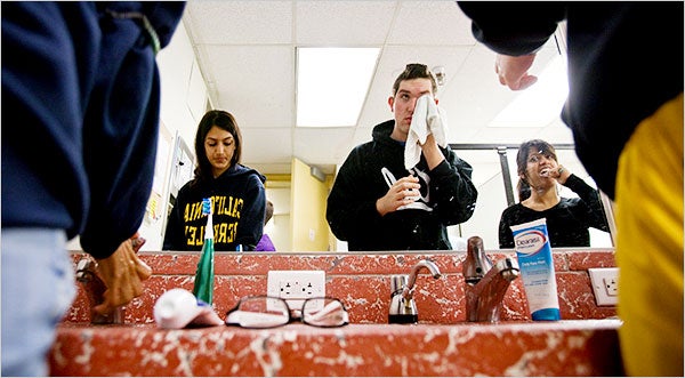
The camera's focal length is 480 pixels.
What depth does the camera see the wall outlet cover at (296, 286) at? Answer in centimetres.

90.1 centimeters

From the image, estimate how long the wall outlet cover at (296, 286) really is. Answer in centimetres.

11.0 centimeters

Looking at this picture, how long is the eyeglasses on counter? Answer in centimetres.

15.0 centimeters

